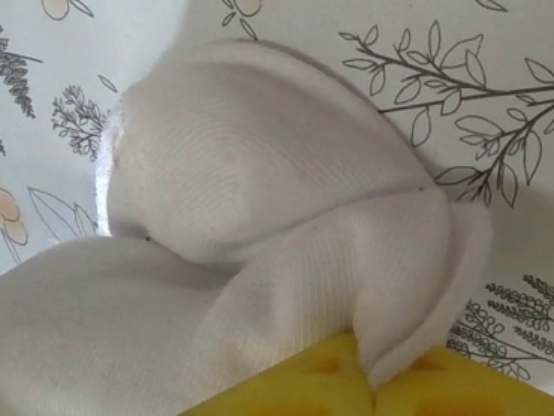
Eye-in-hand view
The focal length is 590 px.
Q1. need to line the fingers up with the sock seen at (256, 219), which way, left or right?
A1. Left

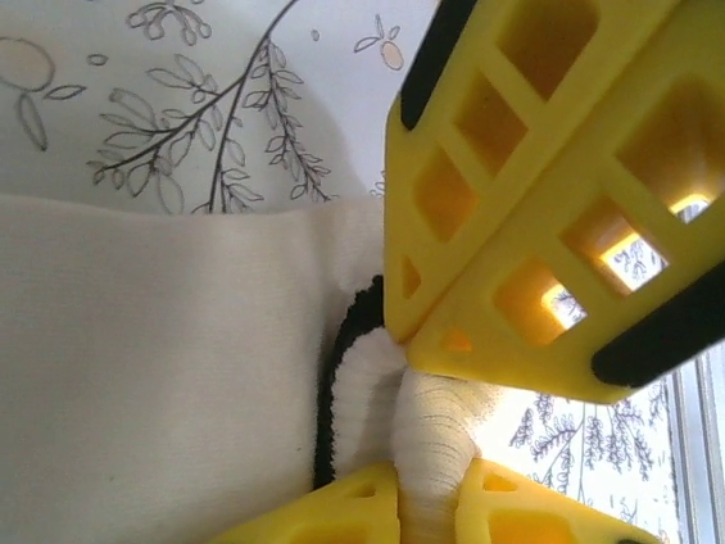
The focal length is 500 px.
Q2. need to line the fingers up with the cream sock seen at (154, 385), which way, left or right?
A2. Left

